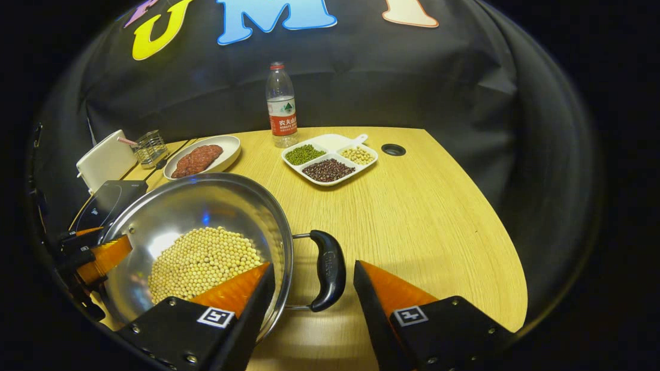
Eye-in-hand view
In this image, the depth of the spot at <168, 189> is roughly 20 centimeters.
The camera is separated from the spot at <434, 91> by 42 centimeters.
Measured from the camera, the spot at <373, 319> is 8 centimeters away.
As for the spot at <294, 323> and the spot at <341, 236>, the farther away is the spot at <341, 236>.
Looking through the camera, the spot at <193, 86> is about 41 centimeters away.
Relative to the camera, the spot at <446, 151> sits at a depth of 39 centimeters.
